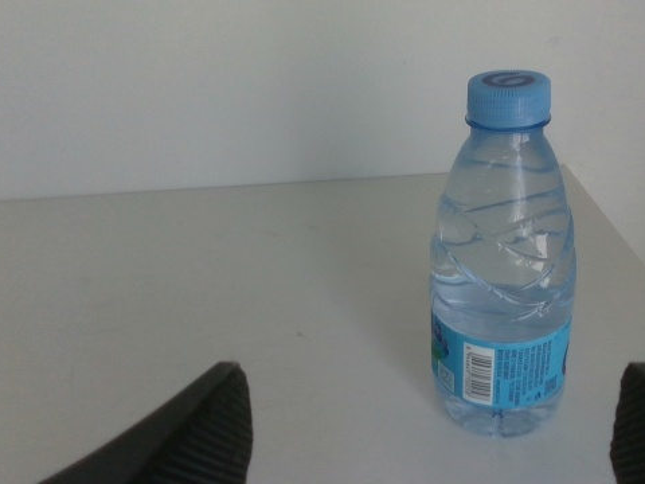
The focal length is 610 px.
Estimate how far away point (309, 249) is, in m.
0.454
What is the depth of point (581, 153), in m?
0.573
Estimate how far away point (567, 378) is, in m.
0.333
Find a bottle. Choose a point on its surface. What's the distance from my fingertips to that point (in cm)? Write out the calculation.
Where the fingertips would meet: pixel (435, 403), depth ≈ 11.9 cm
Bottle: pixel (501, 241), depth ≈ 24.9 cm
Ahead = object depth − fingertip depth = 24.9 − 11.9 = 13.0 cm
Right of the fingertips ≈ 3.4 cm
Down from the fingertips ≈ -3.2 cm
Straight-line distance = √(ahead² + right² + down²) = √(13.0² + 3.4² + (-3.2)²) = 13.8 cm
